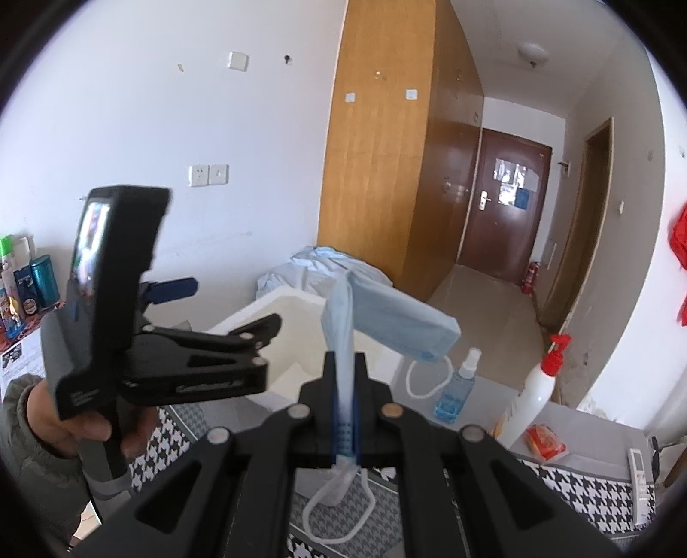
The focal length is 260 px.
Prompt: Determine whether the surface at (277,341) is positioned at a distance of less than 20 inches from the camera. Answer yes or no.
Response: yes

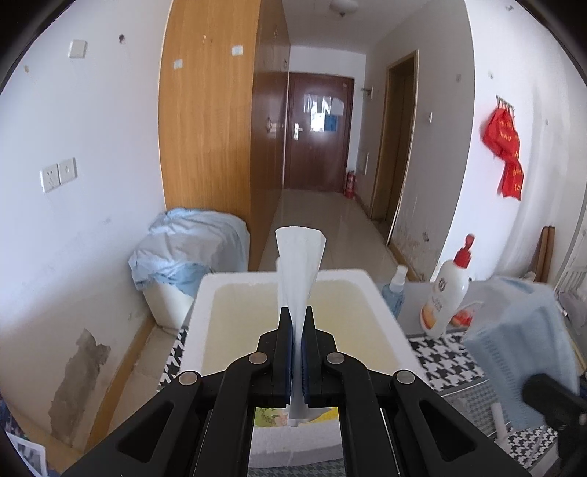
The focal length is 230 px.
Prompt: Determine whether the surface at (303,184) is positioned at a distance of less than 100 inches from the camera. Answer yes or no.
Response: no

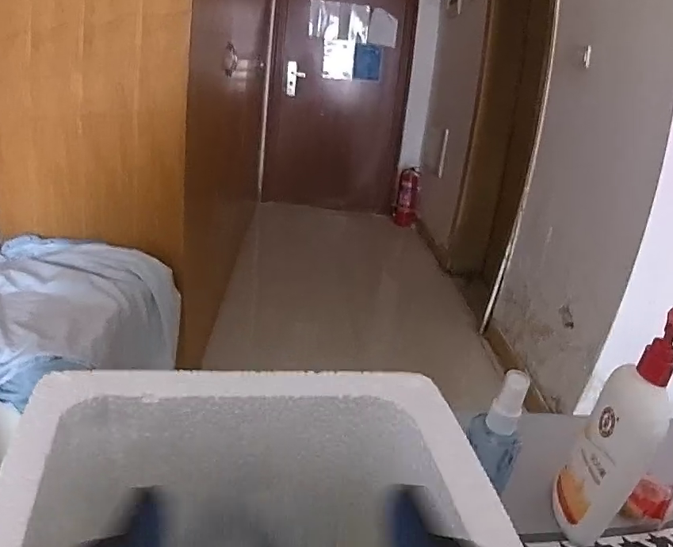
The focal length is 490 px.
Prompt: Determine whether the surface at (606,108) is positioned at a distance of less than 100 inches from the camera. Answer yes or no.
Response: yes

